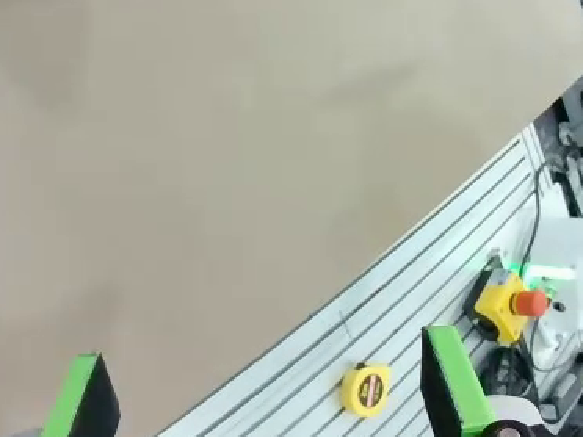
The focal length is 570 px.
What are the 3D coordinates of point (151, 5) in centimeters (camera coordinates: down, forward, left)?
(-14.7, 36.7, 9.6)

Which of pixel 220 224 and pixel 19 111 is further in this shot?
pixel 220 224

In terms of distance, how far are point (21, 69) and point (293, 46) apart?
216 millimetres

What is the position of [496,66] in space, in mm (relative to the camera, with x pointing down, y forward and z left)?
(-174, 621, -240)

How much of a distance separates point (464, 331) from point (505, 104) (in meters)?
0.328

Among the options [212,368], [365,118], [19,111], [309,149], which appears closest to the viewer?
[19,111]

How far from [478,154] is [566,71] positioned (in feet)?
0.960

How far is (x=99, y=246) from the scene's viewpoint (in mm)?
340

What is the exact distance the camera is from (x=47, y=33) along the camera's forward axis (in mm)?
323

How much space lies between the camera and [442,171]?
54.5 centimetres

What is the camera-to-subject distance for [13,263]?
307 mm

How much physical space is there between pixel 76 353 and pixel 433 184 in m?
0.358

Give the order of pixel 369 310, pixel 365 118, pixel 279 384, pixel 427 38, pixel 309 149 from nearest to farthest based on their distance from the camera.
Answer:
pixel 309 149
pixel 365 118
pixel 427 38
pixel 279 384
pixel 369 310

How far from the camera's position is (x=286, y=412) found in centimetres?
59.1

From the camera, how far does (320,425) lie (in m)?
0.619

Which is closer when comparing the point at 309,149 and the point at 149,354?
the point at 149,354

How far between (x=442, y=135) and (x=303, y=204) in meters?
0.192

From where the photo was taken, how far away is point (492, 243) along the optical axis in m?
0.827

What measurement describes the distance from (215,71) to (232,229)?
0.114m

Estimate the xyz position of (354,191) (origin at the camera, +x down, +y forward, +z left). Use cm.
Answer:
(-2.2, 47.2, -5.3)

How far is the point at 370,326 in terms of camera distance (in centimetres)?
66.8

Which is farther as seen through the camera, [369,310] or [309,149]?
[369,310]

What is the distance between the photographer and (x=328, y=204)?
0.454 metres
